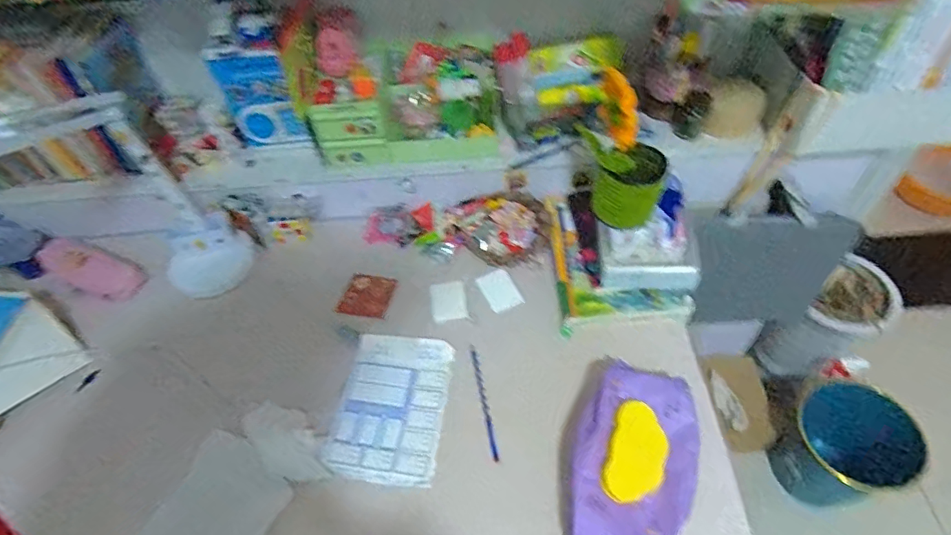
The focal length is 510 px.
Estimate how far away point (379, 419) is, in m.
0.695
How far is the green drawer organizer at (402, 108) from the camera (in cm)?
83.0
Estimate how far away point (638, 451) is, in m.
0.573
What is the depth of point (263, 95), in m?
0.769
